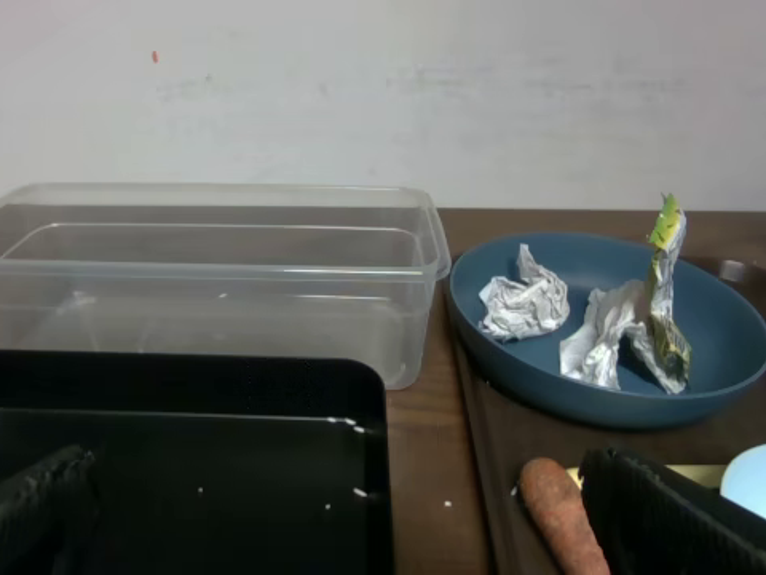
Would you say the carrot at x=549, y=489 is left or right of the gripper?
The answer is right.

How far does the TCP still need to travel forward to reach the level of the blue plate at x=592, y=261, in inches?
About 13.0 in.

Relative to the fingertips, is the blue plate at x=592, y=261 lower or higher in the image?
The blue plate at x=592, y=261 is higher in the image.

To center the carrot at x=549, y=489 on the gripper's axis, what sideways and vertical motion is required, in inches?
Move 4.0 in to the right and 4.9 in down.

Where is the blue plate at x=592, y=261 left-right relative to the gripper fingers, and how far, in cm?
Estimate: 21.3 cm to the right.

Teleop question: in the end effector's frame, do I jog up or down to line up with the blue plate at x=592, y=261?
Move down.

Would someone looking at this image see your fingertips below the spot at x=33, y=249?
Yes.

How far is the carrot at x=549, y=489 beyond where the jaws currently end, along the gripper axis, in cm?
I'd say 11.1 cm.

